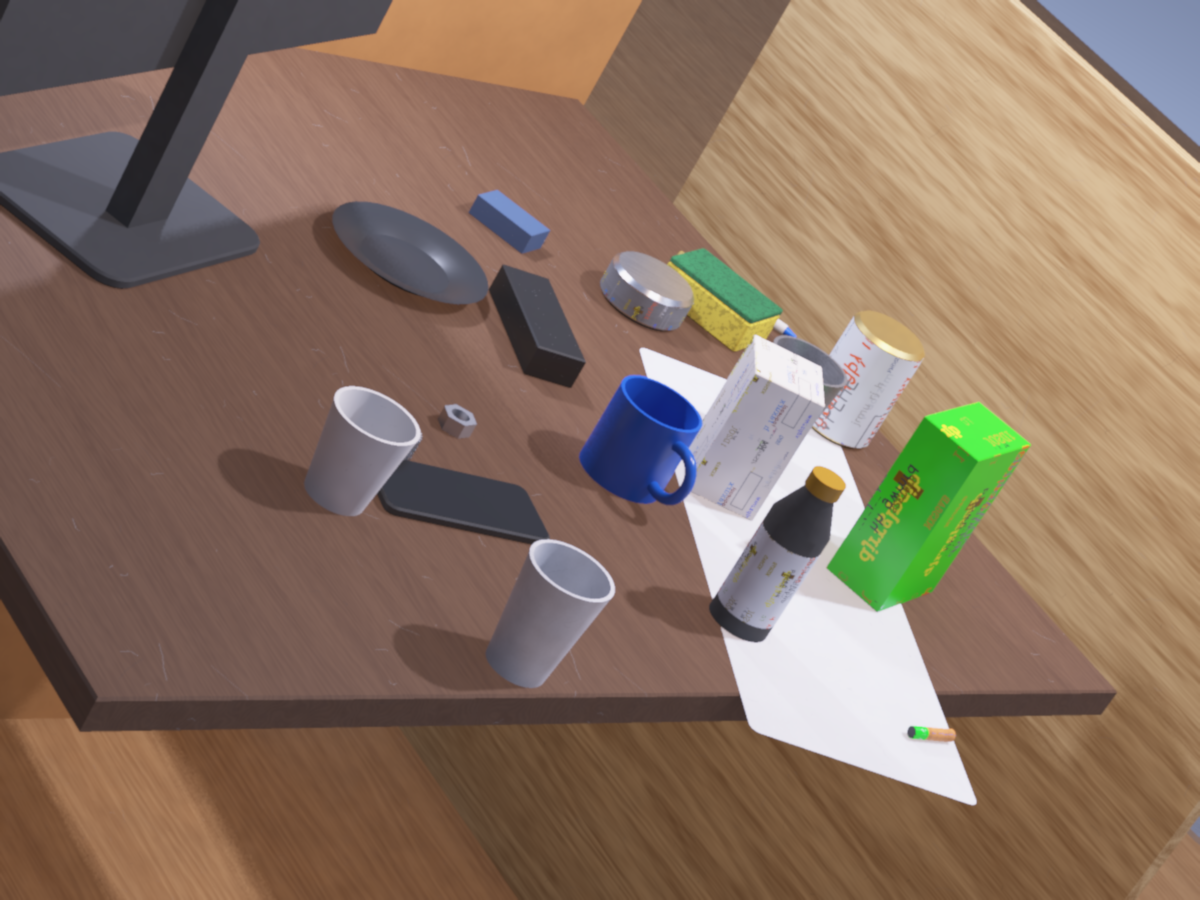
### What's the range from the camera to the spot at pixel (917, 458), in m?
The depth is 2.42 meters.

### Can you estimate how far the spot at pixel (505, 43) is from the cup @ (547, 611), in m?
roughly 1.08 meters

### Tell me the distance between the nut @ (457, 421) and the spot at pixel (409, 735). Report lengths in m.
It's about 1.33 meters.

### Am I right that the spot at pixel (616, 337) is closer to the camera than the cup @ (547, 611), or not? Return a boolean.
False

### I'd like to know the distance between the battery @ (931, 733) and the bottle @ (778, 558). Report lengths in m.
Looks like 0.19 meters.

